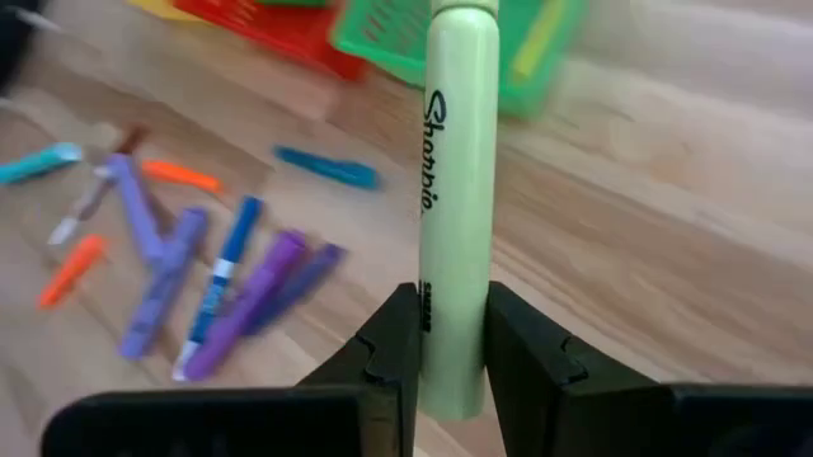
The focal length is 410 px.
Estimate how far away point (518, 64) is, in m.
0.223
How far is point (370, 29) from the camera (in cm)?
23.1
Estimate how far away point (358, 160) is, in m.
0.266
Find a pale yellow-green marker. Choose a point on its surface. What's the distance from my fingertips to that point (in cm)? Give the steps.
Where the fingertips would meet: pixel (454, 297), depth ≈ 10.9 cm
Pale yellow-green marker: pixel (464, 32), depth ≈ 8.2 cm
Forward = object depth − fingertip depth = 8.2 − 10.9 = -2.7 cm
Right of the fingertips ≈ -0.1 cm
Down from the fingertips ≈ -5.8 cm
Total distance = √(forward² + right² + down²) = √((-2.7)² + (-0.1)² + (-5.8)²) = 6.4 cm
